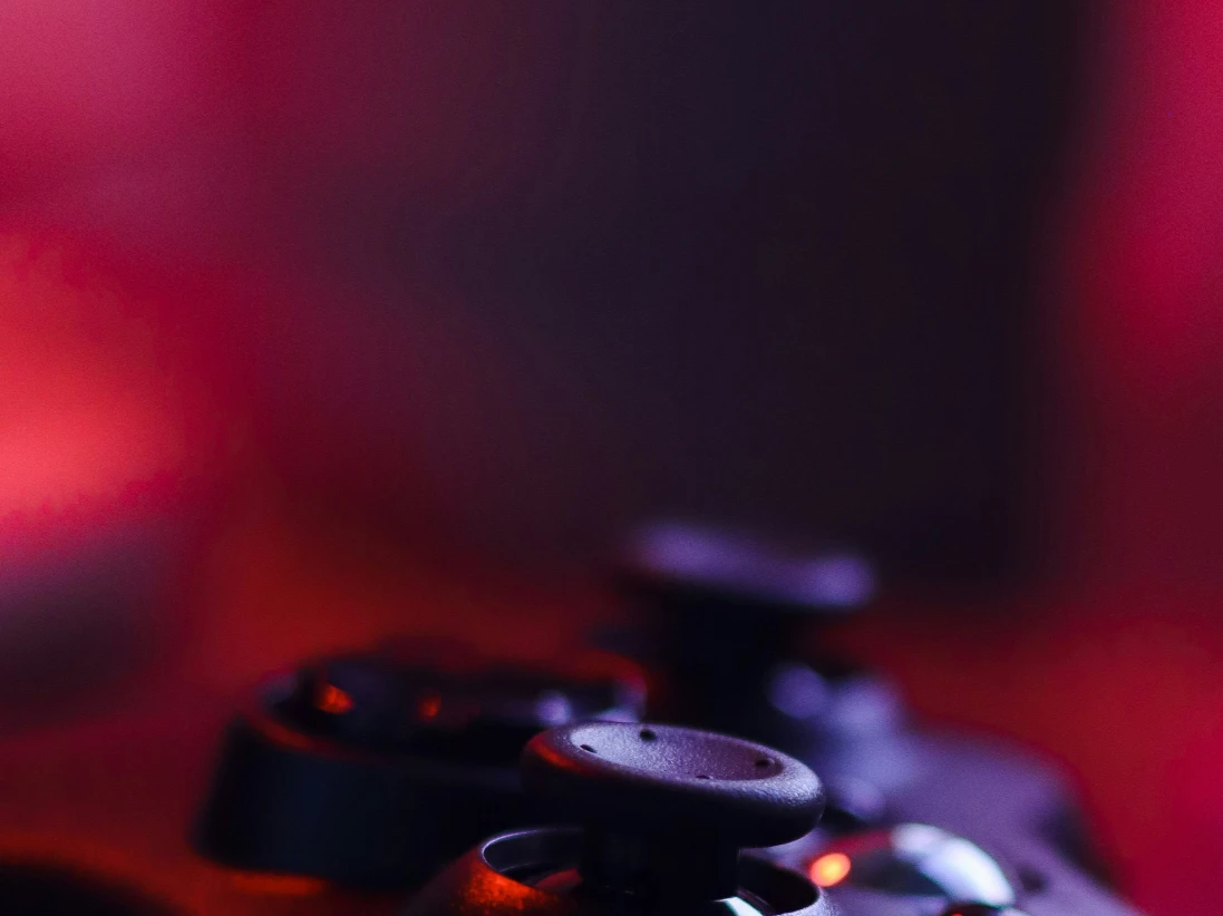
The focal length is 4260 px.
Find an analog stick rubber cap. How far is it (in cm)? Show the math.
Pixel: (667, 804)
Endpoints: (524, 787), (818, 818)
Span in the image = sqrt((818 - 524)^2 + (818 - 787)^2) = 296 px
Real span ≈ 1.8 cm
Depth = focal length * real span / span in the image = 4260 * 1.8 / 296 = 25.9 cm
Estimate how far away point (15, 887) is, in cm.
30.1
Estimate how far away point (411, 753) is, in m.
0.30
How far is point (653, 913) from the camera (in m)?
0.26
